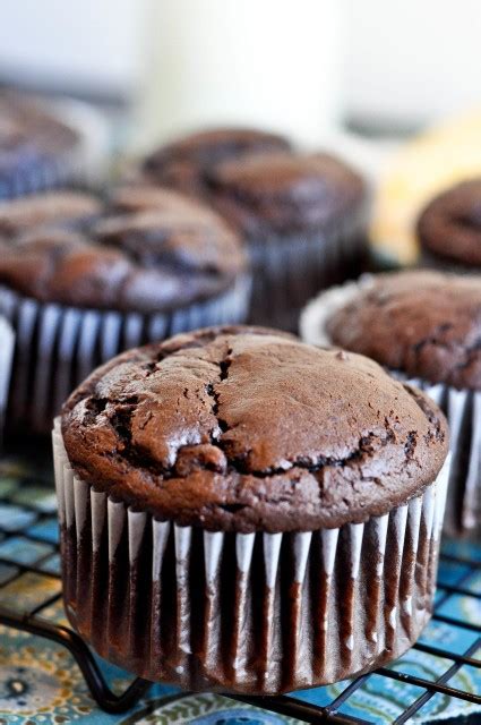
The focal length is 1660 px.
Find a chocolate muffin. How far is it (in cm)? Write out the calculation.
Location: (247, 511)
Edge pixels: (60, 494), (437, 528)
Span in the image = sqrt((437 - 60)**2 + (528 - 494)**2) = 379 px
Physical span ~ 6.6 cm
Distance from the camera = focal length * physical span / span in the image = 1660 * 6.6 / 379 = 28.9 cm
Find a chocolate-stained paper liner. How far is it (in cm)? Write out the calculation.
Location: (243, 590)
Edge pixels: (63, 583), (430, 600)
Span in the image = sqrt((430 - 63)**2 + (600 - 583)**2) = 367 px
Physical span ~ 6.4 cm
Distance from the camera = focal length * physical span / span in the image = 1660 * 6.4 / 367 = 28.9 cm
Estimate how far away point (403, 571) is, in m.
0.298
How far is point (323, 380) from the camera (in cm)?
30.2
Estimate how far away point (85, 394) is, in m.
0.310
